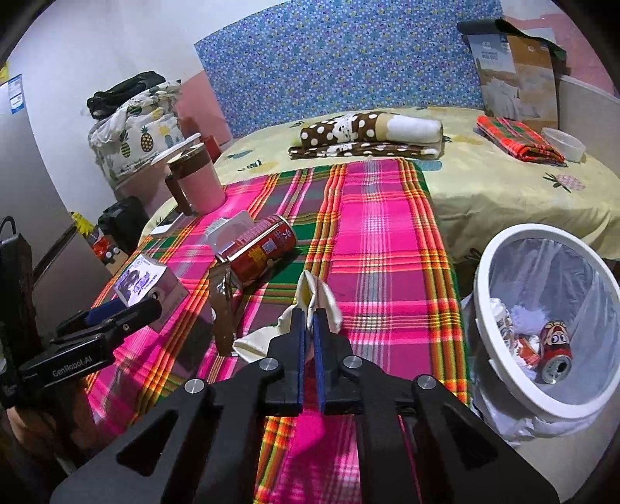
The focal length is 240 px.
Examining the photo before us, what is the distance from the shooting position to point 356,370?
7.4cm

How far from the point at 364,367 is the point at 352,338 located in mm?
111

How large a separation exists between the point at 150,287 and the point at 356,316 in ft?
0.563

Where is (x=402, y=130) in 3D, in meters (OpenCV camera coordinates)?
(0.278, -0.353, 0.556)

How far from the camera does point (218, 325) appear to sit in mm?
201

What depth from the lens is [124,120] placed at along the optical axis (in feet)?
2.402

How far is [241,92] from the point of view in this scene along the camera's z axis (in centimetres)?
119.7

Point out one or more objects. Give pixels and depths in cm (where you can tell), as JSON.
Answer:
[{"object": "crumpled cream paper wrapper", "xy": [318, 300]}, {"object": "white bin", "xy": [484, 294], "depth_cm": 16.3}, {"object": "clear tub", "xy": [564, 143]}, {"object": "red can", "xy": [257, 248], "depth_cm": 24.4}]

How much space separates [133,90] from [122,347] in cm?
123.1

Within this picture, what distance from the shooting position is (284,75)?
108.0 cm

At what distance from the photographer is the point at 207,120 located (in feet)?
4.451

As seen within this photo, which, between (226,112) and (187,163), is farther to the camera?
(226,112)

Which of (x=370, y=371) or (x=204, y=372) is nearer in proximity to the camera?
(x=370, y=371)

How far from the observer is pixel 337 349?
0.089 meters

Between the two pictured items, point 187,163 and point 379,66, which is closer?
point 187,163

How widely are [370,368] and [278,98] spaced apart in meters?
1.502

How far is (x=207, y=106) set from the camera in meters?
1.284

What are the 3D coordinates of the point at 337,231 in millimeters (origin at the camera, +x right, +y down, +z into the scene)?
(43, -32, 292)
